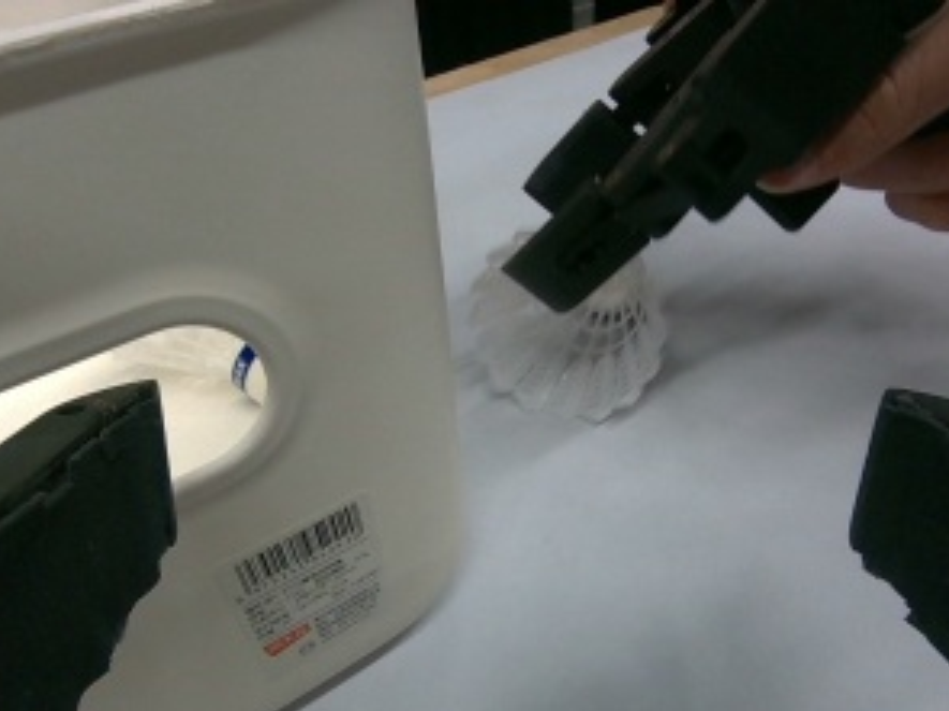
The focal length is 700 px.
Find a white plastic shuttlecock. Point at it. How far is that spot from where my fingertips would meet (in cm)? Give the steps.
Where the fingertips would meet: pixel (507, 432), depth ≈ 11.4 cm
White plastic shuttlecock: pixel (574, 361), depth ≈ 25.4 cm
Forward = object depth − fingertip depth = 25.4 − 11.4 = 14.0 cm
Right of the fingertips ≈ 3.6 cm
Down from the fingertips ≈ -1.6 cm
Distance = √(forward² + right² + down²) = √(14.0² + 3.6² + (-1.6)²) = 14.5 cm
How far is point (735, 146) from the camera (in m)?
0.148
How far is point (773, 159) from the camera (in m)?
0.146
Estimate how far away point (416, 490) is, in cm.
14.5
